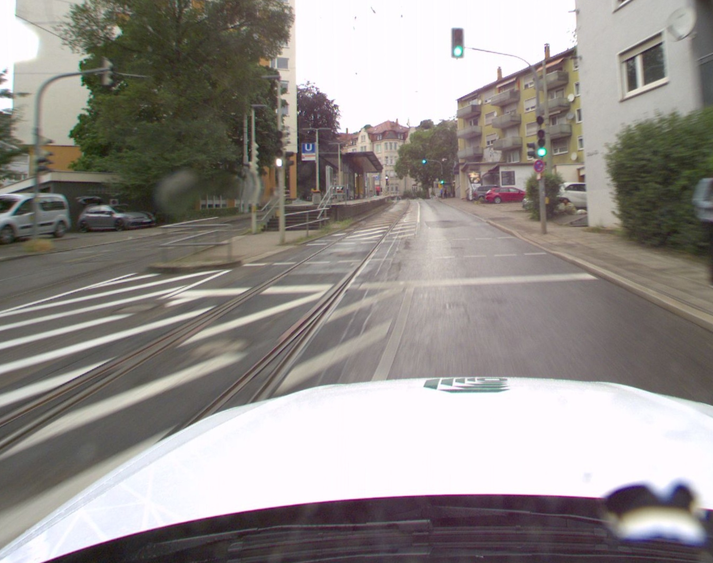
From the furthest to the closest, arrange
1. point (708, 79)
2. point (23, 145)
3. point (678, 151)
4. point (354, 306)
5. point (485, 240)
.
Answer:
point (23, 145) → point (485, 240) → point (708, 79) → point (678, 151) → point (354, 306)

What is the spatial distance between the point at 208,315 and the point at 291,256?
5610 millimetres

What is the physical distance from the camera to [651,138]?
29.1 feet

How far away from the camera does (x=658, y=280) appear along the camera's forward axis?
672 centimetres

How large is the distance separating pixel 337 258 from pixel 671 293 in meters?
7.58

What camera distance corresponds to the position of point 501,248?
40.2 ft

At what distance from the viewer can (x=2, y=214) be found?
2031cm

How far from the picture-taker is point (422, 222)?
75.5ft

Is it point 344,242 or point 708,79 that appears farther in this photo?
point 344,242

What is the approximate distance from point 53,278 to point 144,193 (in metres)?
21.6

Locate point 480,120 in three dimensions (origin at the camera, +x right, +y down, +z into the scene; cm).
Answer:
(1615, -2037, 6263)

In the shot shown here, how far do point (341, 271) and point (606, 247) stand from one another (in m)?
5.75

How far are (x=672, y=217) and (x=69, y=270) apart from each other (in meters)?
13.2

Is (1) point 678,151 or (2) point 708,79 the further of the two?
(2) point 708,79

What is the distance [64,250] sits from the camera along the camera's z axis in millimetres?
18748

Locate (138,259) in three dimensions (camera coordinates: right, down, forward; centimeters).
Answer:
(-526, -66, 1429)

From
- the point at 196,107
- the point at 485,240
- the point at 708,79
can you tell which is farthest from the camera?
the point at 196,107

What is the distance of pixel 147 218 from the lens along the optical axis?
98.4 feet

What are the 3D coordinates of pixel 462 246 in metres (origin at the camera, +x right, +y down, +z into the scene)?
(2.75, -0.83, 12.82)

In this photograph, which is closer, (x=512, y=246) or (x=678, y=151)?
(x=678, y=151)

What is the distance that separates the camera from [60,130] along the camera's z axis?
52830 mm

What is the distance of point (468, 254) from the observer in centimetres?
1140

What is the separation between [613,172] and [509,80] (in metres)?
49.5
